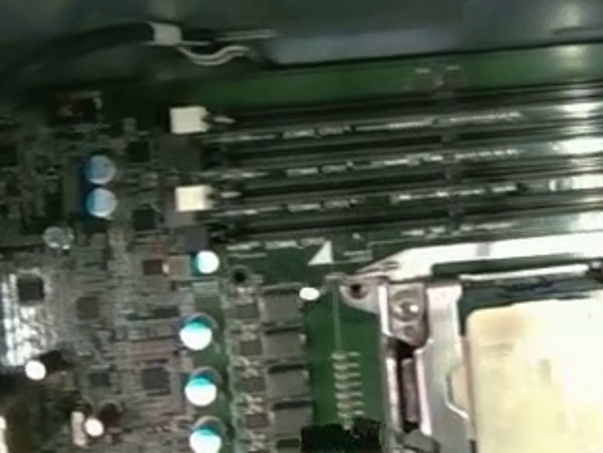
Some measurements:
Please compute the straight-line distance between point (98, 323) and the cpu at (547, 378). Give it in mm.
Straight line: 123 mm.
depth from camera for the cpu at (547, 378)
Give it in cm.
21.1 cm, roughly.
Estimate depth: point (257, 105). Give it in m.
About 0.213 m.
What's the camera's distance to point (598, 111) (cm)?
Looks like 21.3 cm.
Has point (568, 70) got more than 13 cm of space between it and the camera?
Yes.
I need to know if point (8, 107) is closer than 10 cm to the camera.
No.
